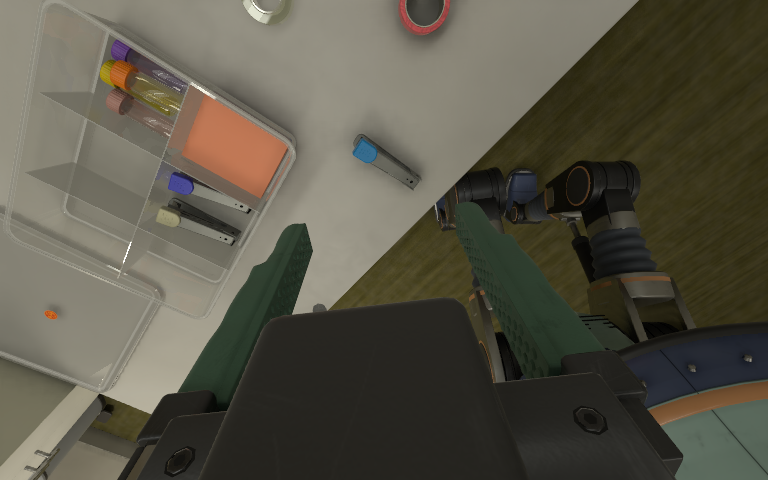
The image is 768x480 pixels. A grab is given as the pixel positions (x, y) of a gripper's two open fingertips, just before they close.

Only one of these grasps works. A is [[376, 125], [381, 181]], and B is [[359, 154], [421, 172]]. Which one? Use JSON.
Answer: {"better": "A", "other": "finger_hits_object"}

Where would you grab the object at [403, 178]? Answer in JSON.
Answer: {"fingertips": [[376, 174], [396, 147]]}

